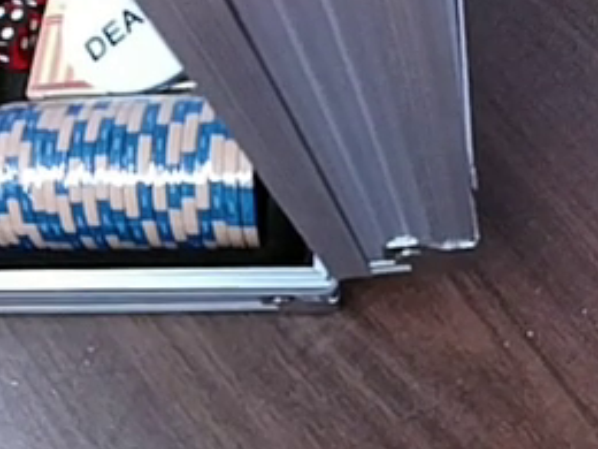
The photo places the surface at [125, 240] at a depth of 184 millimeters.
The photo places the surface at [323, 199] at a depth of 128 millimeters.
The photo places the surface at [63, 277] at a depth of 181 millimeters.
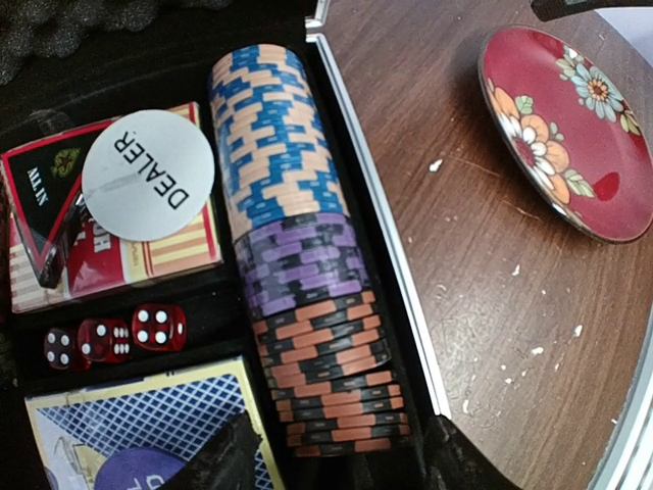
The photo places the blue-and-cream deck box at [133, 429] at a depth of 89 millimeters.
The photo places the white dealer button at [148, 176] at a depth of 100 millimeters.
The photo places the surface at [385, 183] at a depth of 151 millimeters.
